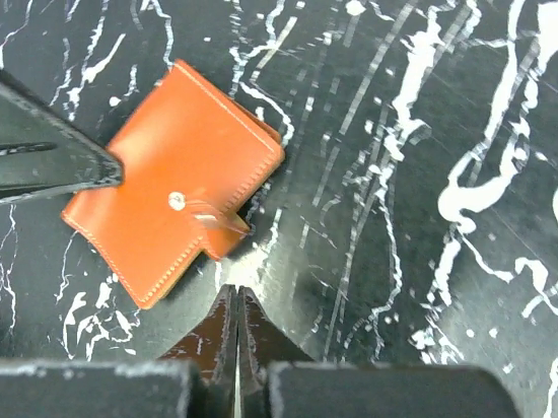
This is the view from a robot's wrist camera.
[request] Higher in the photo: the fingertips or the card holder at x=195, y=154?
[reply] The card holder at x=195, y=154.
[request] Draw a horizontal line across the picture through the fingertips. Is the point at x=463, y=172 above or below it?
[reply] Above.
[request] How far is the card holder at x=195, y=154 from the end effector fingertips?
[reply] Approximately 3.1 inches.
